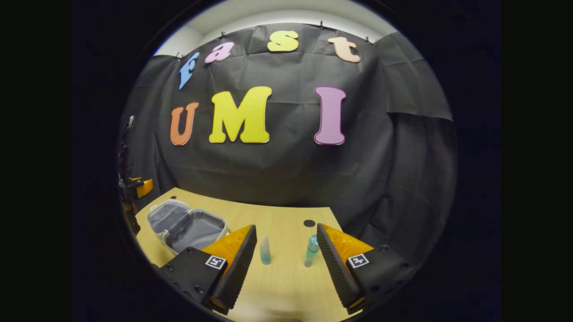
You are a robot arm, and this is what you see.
Prompt: Estimate depth: the open suitcase at 188,226. Measure in inches.
Response: 17.3 inches

Prompt: Estimate depth: the bottle at 311,251. Measure in inches.
Response: 12.1 inches

Prompt: Estimate depth: the small tapered tube at 265,250. Measure in inches.
Response: 12.3 inches

Prompt: Estimate depth: the spot at pixel 319,215. Measure in inches.
Response: 26.2 inches

Prompt: Estimate depth: the spot at pixel 310,117. Measure in inches.
Response: 23.6 inches

Prompt: Estimate depth: the spot at pixel 367,120. Measure in inches.
Response: 25.6 inches

Prompt: Judge whether the spot at pixel 193,120 lies more than 12 inches away from the camera. Return a boolean.
Response: true

